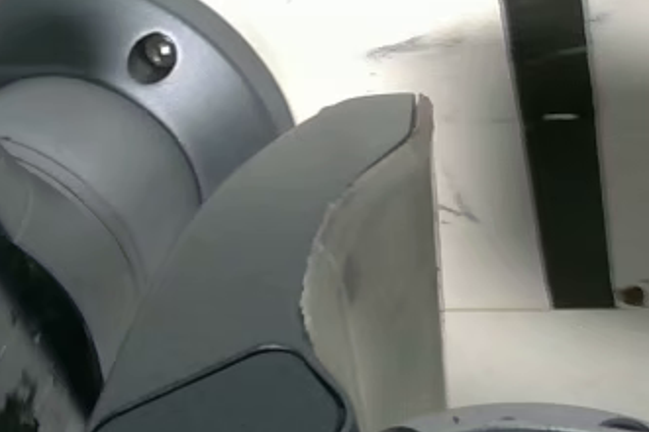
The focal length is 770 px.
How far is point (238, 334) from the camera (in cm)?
7.7
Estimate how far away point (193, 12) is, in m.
0.198
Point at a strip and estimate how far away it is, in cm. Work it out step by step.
Position in the image: (548, 55)
Edges: (507, 48), (587, 39)
Apparent size = √((587 - 507)² + (48 - 39)²) = 81 px
Physical size ≈ 2.0 cm
Depth = focal length · physical size / apparent size = 770 · 2.0 / 81 = 19.0 cm
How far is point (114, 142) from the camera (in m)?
0.187
